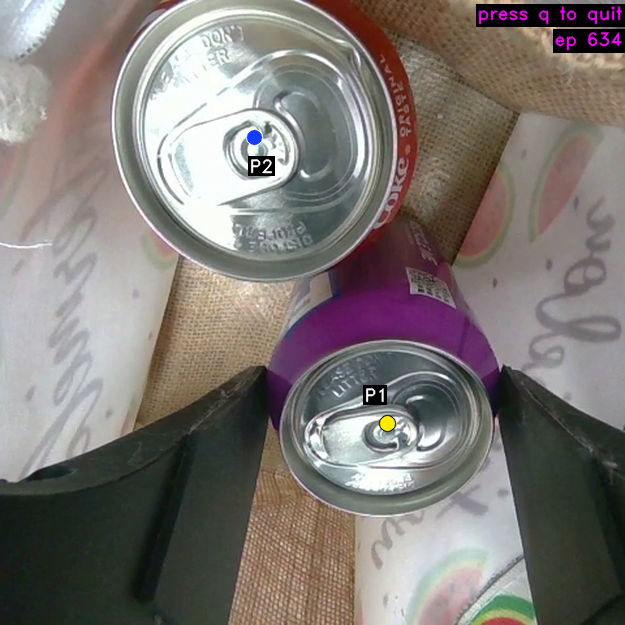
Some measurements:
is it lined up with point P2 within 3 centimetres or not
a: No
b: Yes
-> a: No
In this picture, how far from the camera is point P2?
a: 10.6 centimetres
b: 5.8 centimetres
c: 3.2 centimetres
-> a: 10.6 centimetres
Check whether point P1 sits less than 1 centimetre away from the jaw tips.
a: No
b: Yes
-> a: No
